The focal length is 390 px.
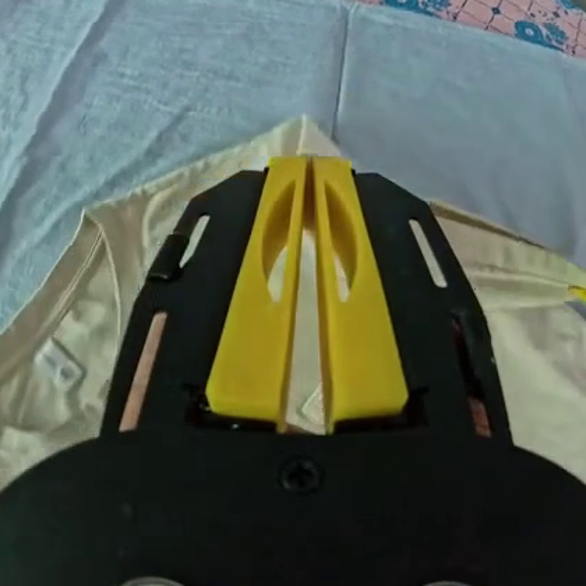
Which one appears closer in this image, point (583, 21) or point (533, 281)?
point (533, 281)

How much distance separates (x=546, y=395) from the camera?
0.350 meters

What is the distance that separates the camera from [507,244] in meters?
0.361

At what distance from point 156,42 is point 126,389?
47.3 cm

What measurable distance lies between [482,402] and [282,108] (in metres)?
0.388

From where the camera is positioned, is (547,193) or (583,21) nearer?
(547,193)

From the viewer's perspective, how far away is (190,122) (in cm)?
38.0

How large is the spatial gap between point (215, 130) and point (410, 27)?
0.302 metres

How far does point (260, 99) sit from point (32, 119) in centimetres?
27.2

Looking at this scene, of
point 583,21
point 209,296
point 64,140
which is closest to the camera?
point 209,296

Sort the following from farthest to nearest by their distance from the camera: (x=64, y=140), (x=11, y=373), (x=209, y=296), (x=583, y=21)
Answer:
(x=583, y=21) > (x=64, y=140) > (x=11, y=373) > (x=209, y=296)

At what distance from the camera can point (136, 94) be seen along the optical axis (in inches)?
15.04

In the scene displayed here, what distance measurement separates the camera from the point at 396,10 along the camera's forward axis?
424mm

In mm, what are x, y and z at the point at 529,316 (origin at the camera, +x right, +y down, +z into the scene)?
(227, 35, 350)

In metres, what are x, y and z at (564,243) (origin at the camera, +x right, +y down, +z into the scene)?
(0.302, -0.036, 0.379)

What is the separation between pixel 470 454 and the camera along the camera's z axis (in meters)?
0.058

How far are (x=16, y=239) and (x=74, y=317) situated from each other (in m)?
0.109

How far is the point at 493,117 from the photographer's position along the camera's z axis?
1.323 ft

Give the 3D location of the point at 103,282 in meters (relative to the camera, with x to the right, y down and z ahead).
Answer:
(-0.175, -0.002, 0.347)

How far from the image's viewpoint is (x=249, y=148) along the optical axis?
1.225 ft

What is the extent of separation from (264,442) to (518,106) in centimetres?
51.6

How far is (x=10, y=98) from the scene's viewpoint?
0.371m

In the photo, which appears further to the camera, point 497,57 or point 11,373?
point 497,57
